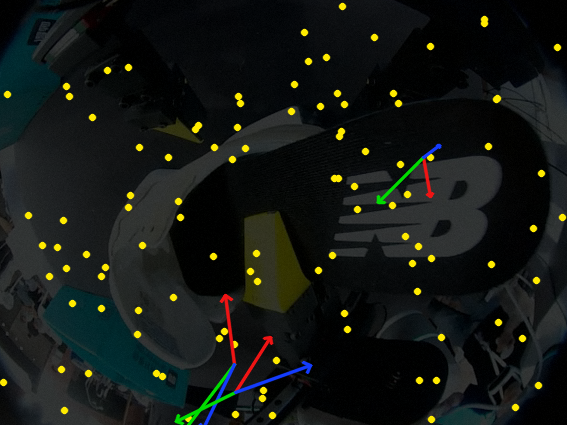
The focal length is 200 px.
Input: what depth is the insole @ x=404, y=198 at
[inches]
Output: Roughly 1.8 inches.
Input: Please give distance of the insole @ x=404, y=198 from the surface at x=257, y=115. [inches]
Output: Roughly 6.3 inches.
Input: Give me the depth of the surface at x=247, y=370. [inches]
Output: Roughly 16.2 inches.
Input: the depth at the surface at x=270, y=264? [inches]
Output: Roughly 3.0 inches.
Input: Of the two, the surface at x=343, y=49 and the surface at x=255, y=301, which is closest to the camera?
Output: The surface at x=255, y=301.
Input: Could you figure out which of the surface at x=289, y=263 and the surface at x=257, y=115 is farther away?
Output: The surface at x=257, y=115.
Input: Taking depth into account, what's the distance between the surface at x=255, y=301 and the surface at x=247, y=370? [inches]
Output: Roughly 20.5 inches.
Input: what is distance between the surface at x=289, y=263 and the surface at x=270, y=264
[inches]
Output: Roughly 0.3 inches.
